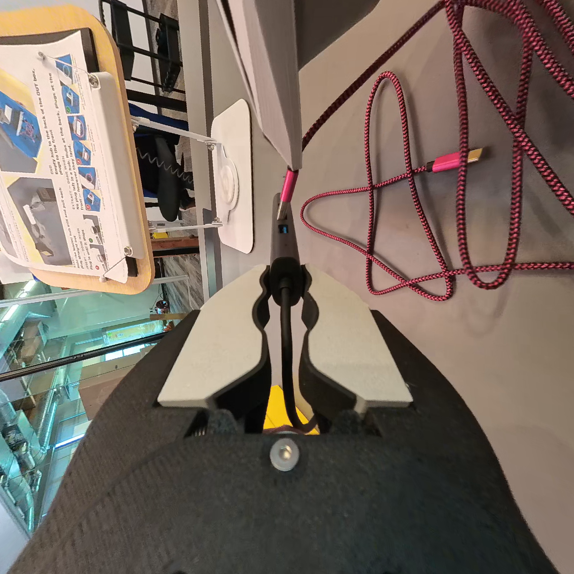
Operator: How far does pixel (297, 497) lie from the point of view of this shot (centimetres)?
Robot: Somewhere near 4.3 cm.
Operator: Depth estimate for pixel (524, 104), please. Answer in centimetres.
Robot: I'd say 12.0 cm.
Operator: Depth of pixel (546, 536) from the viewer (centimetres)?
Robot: Roughly 14.6 cm from the viewpoint.
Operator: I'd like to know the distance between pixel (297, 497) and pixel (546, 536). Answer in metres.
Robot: Roughly 0.219 m.
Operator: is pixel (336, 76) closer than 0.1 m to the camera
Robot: No.
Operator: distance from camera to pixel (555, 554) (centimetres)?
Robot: I'd say 14.5 cm.
